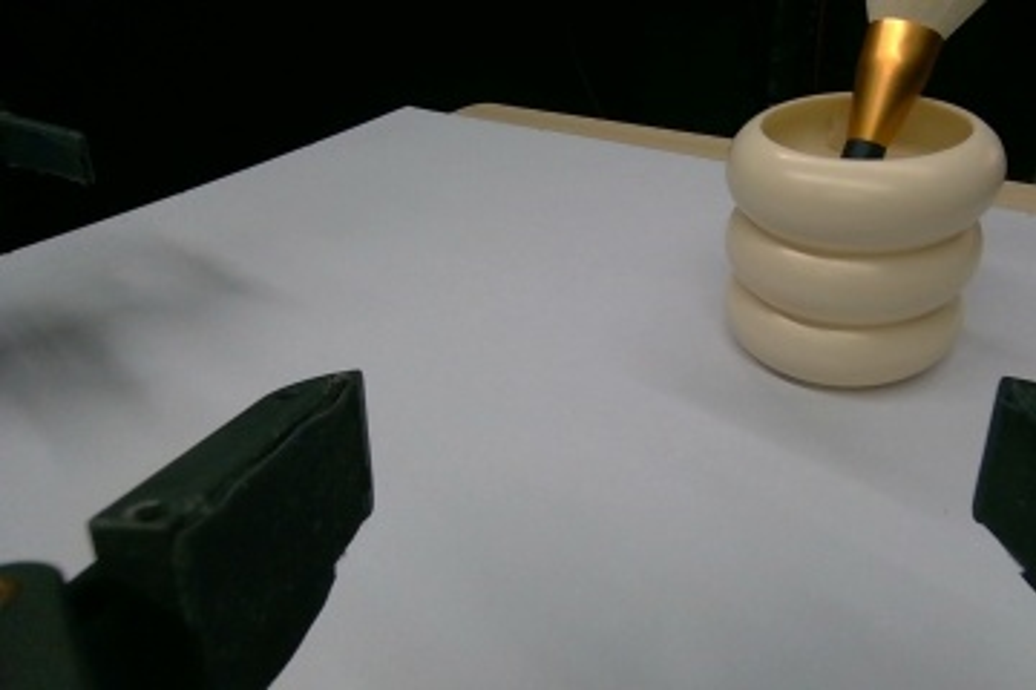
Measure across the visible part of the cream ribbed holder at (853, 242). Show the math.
True size ≈ 9.7 cm
Opposite edges: (725, 232), (980, 249)
Apparent size = sqrt((980 - 725)^2 + (249 - 232)^2) = 256 px
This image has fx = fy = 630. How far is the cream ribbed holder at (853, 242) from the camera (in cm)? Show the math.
Depth = focal length * true size / apparent size = 630 * 9.7 / 256 = 23.9 cm
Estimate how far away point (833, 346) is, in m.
0.249
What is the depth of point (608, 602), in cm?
19.9
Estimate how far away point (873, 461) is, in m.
0.231
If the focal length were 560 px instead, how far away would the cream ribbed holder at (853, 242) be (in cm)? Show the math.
Depth = focal length * true size / apparent size = 560 * 9.7 / 256 = 21.2 cm
